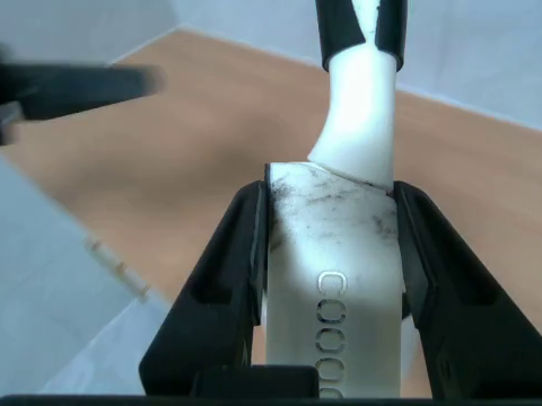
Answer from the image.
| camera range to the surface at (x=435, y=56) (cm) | 63 |
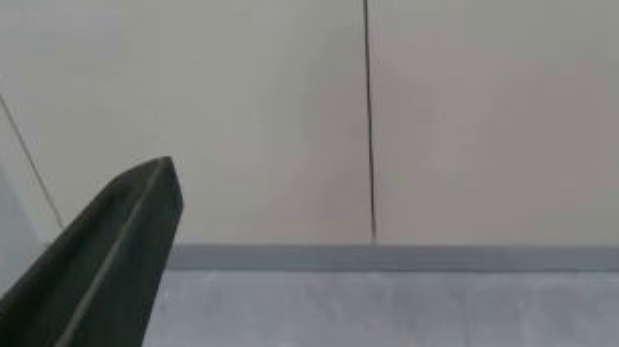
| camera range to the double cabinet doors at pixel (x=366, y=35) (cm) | 68 |
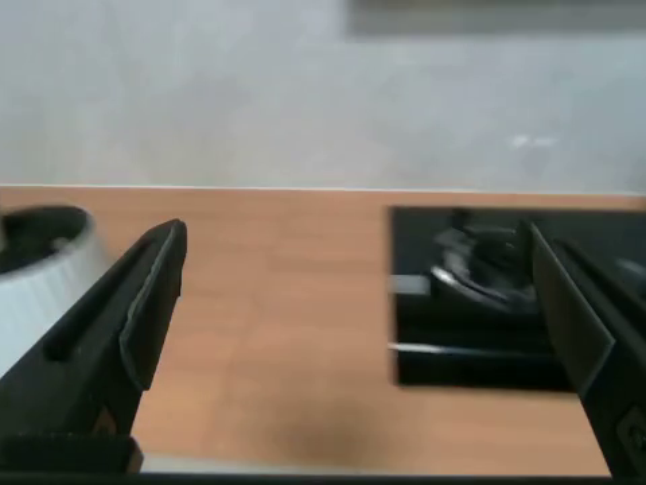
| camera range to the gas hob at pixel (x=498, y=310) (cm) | 60 |
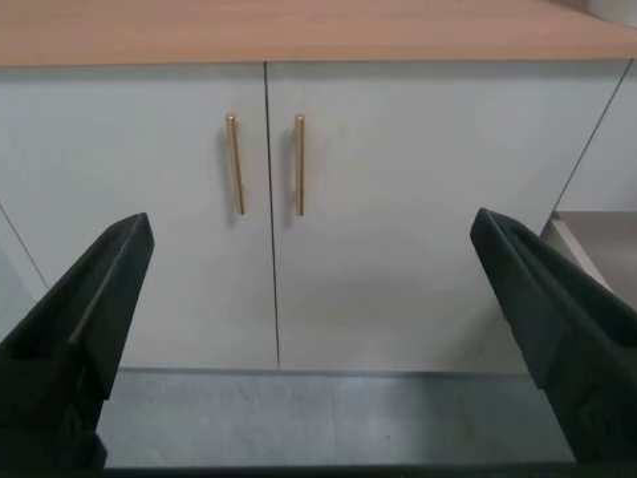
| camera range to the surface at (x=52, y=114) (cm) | 51 |
